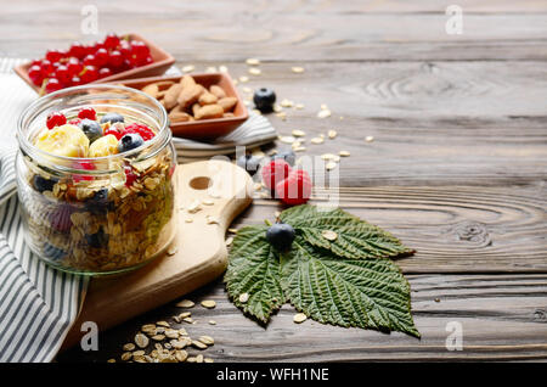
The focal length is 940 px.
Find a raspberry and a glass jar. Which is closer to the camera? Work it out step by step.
Raspberry: pixel (294, 188), depth ≈ 57.2 cm
Glass jar: pixel (96, 188), depth ≈ 48.1 cm
Depths: 48.1 < 57.2
Closer: glass jar
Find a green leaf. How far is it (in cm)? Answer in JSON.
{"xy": [347, 290], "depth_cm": 51.0}
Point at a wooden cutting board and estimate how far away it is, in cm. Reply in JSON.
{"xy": [187, 253], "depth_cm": 52.4}
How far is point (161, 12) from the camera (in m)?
0.80
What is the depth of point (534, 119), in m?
0.67
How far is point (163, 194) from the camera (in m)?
0.51
